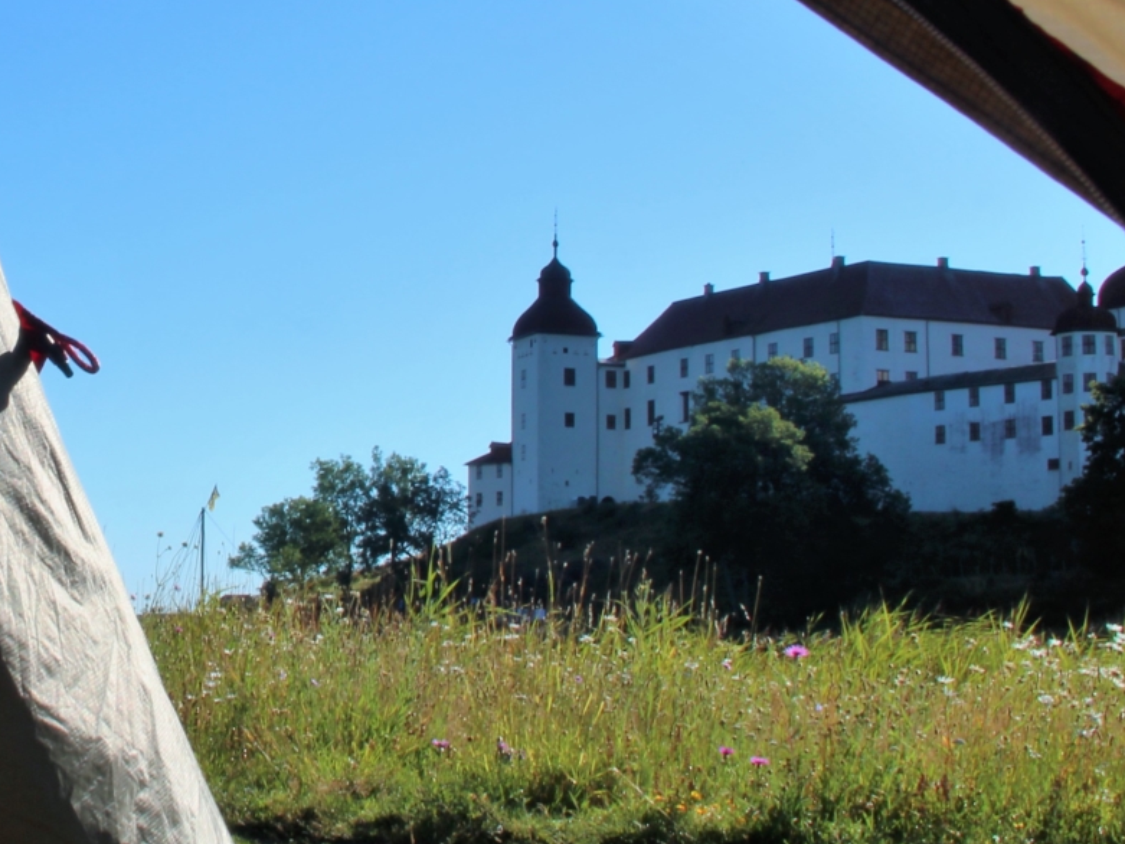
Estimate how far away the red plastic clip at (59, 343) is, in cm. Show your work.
Edge pixels: (13, 308), (99, 365)
Physical size ≈ 16.4 cm
Size in pixels = √((99 - 13)² + (365 - 308)²) = 103 px
Focal length ≈ 1490 px
Depth = focal length × physical size / size in pixels = 1490 × 16.4 / 103 = 237.2 cm
